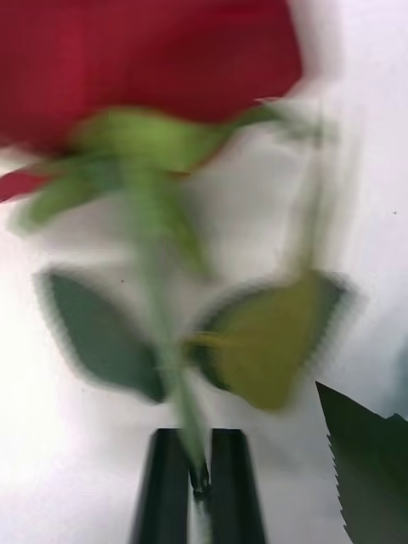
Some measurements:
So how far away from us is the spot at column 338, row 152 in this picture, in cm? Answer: 11.6 centimetres
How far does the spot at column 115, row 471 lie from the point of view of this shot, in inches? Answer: 4.6 inches
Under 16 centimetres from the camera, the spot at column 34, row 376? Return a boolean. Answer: true
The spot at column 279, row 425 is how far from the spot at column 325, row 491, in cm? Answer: 3.0 centimetres
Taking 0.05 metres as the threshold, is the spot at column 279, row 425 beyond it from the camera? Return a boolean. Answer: true
